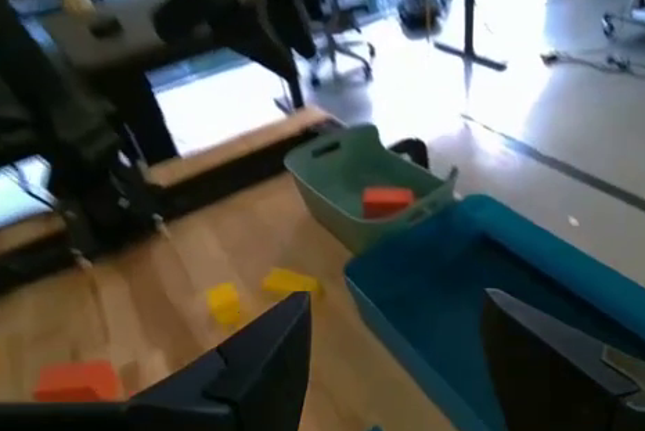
Looking at this photo, which direction (right or left) should the gripper shift to line up with the red block seen at [83, 381]?
Answer: Left
Is the yellow block seen at [284, 280] out of reach for the gripper fingertips if they can only go 0.2 m in a straight line?
Answer: Yes
gripper needs to line up with the yellow cube seen at [222, 297] — move left or right?
Answer: Left
